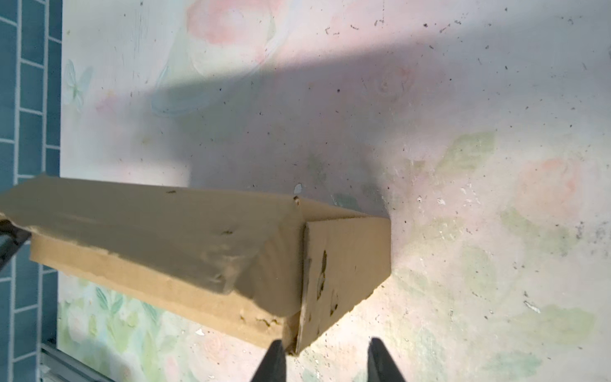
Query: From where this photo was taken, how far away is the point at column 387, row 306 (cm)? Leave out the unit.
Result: 26.1
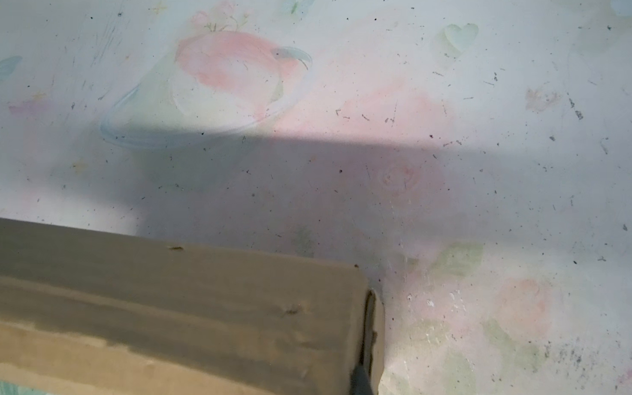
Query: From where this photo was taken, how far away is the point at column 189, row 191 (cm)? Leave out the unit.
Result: 34.2
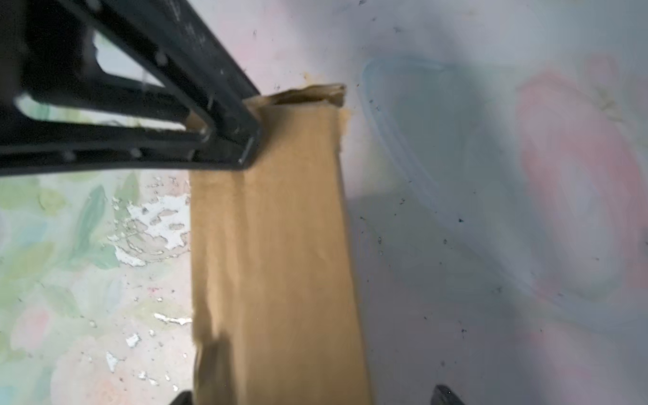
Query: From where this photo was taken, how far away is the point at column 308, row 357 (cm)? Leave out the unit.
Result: 8.4
